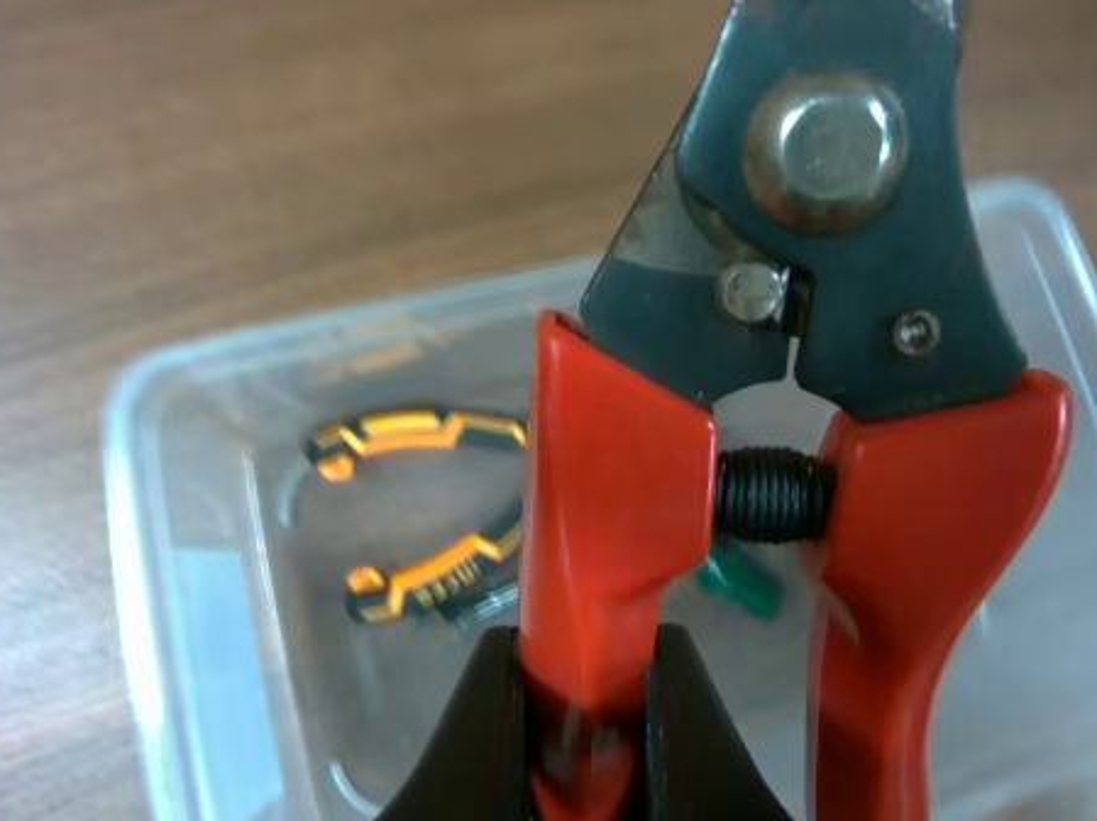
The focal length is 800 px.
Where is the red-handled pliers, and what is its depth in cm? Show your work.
Position in the image: (795, 235)
Edges: (539, 335), (1050, 494)
Apparent size = √((1050 - 539)² + (494 - 335)²) = 535 px
True size ≈ 5.3 cm
Distance = focal length · true size / apparent size = 800 · 5.3 / 535 = 7.9 cm
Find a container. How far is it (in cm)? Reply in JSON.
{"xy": [284, 695], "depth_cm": 29.2}
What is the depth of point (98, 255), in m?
0.317
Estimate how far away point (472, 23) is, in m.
0.366
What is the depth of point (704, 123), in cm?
7.2
